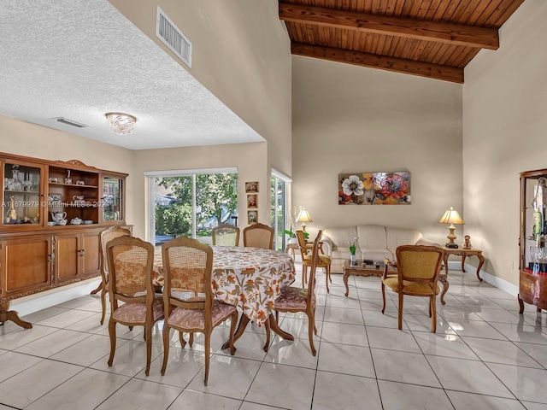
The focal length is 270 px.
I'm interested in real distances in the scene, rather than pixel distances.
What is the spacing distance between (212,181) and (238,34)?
8.05ft

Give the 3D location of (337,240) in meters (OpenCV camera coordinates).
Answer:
(1.38, 0.77, 5.83)

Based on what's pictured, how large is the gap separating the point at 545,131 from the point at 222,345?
4.50 meters

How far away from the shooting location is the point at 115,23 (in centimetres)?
163

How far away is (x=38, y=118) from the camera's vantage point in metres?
3.27

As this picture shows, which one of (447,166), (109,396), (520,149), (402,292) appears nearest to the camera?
(109,396)

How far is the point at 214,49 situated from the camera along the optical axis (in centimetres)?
266

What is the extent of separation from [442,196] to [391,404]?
5036 mm

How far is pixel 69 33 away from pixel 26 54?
1.63 feet

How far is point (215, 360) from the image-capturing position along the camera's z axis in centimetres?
227

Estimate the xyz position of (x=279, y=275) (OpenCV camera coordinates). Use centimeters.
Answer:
(5, 63, 239)

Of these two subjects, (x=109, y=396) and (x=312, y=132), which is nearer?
(x=109, y=396)

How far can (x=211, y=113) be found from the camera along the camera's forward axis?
312 centimetres

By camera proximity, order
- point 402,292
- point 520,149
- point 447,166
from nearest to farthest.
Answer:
1. point 402,292
2. point 520,149
3. point 447,166

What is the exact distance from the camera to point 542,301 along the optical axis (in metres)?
2.81

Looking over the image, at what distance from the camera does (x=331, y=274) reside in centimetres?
528

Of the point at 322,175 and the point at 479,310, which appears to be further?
the point at 322,175

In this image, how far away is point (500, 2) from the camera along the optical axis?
3.80 metres

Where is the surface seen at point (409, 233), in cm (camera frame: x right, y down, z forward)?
(282, 59, 559)

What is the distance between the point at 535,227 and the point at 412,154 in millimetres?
3149

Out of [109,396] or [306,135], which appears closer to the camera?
[109,396]

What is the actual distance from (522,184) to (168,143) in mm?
4990

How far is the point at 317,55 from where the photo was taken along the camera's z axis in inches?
239
